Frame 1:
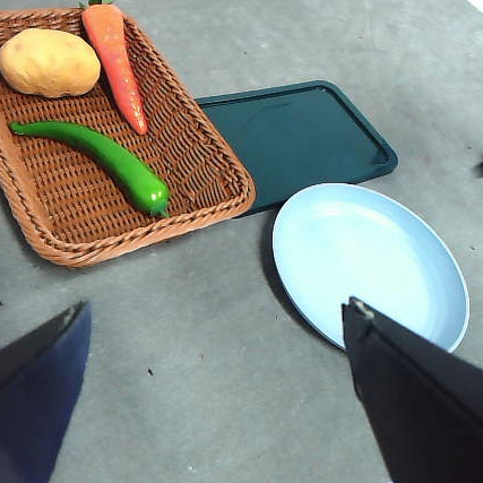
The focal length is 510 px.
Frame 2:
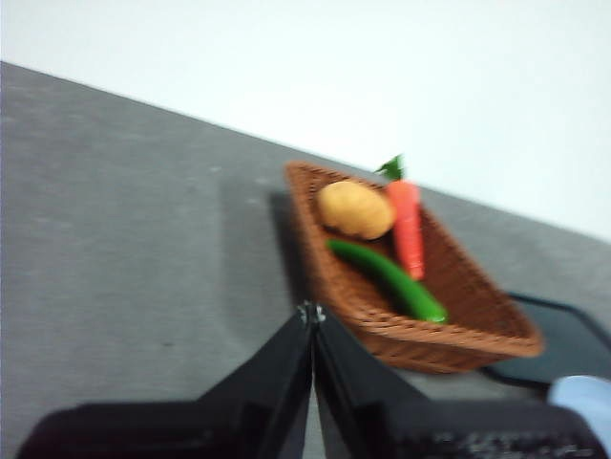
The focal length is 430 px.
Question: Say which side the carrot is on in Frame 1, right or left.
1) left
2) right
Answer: 1

